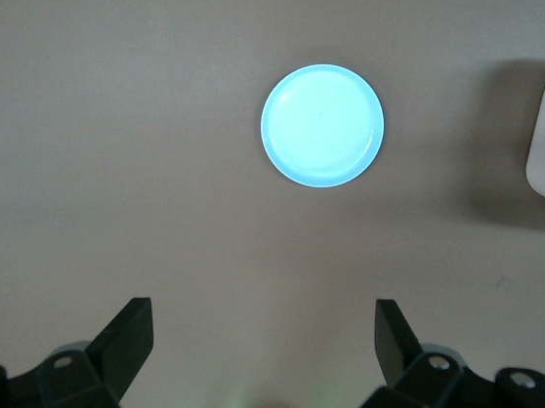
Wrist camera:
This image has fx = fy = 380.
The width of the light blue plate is 18.5 cm.
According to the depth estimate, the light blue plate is 58.8 cm from the camera.
